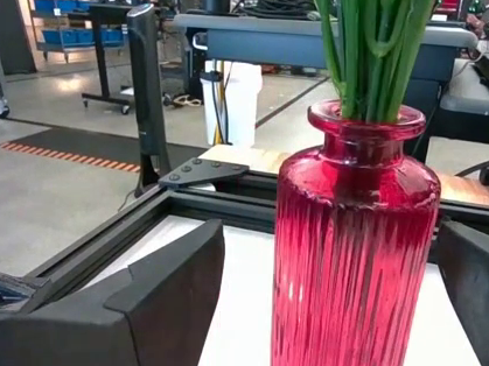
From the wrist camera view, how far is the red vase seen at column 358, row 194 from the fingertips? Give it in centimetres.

1.7 centimetres

